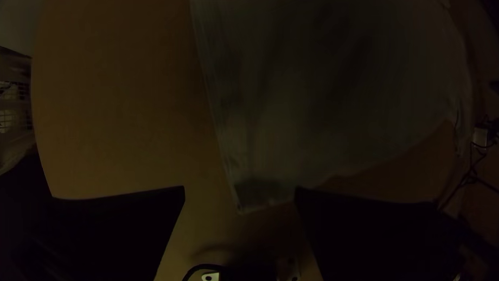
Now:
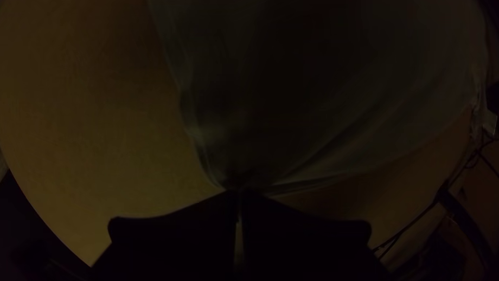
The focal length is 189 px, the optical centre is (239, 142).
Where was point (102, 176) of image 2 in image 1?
[140, 161]
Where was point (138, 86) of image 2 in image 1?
[185, 100]
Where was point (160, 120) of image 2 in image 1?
[196, 123]
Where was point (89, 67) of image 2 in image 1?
[152, 82]
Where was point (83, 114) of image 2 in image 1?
[139, 112]
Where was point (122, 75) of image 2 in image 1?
[176, 92]
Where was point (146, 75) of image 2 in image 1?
[192, 94]
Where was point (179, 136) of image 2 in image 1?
[207, 135]
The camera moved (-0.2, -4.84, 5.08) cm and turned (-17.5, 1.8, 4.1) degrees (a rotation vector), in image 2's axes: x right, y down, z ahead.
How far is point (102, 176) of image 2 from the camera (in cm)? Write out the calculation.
Match in image 1: (140, 161)
Lens distortion: too large to triangulate
Depth by eye ~ 10.6 cm
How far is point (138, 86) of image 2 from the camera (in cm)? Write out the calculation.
Match in image 1: (185, 100)
Lens distortion: too large to triangulate
Depth by eye ~ 8.5 cm
